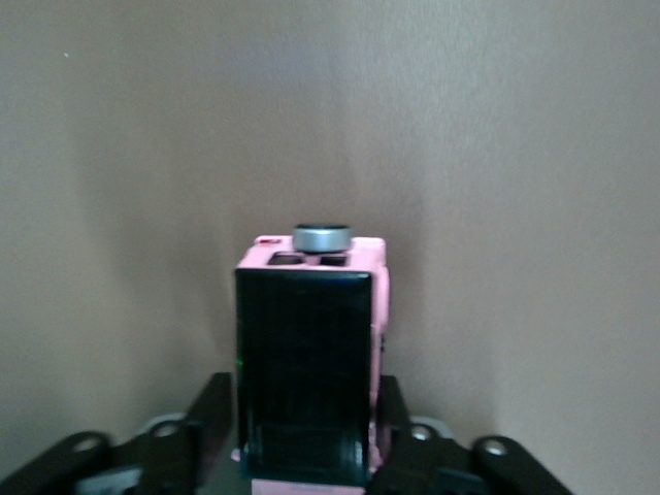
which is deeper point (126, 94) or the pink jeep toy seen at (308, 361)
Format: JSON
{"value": "point (126, 94)"}
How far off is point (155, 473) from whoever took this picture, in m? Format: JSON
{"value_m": 0.093}
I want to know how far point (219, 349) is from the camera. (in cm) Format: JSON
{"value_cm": 17.4}
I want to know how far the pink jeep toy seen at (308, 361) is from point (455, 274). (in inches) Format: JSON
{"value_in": 2.9}
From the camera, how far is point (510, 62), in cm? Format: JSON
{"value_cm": 15.3}
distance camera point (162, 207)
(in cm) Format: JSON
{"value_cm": 16.7}
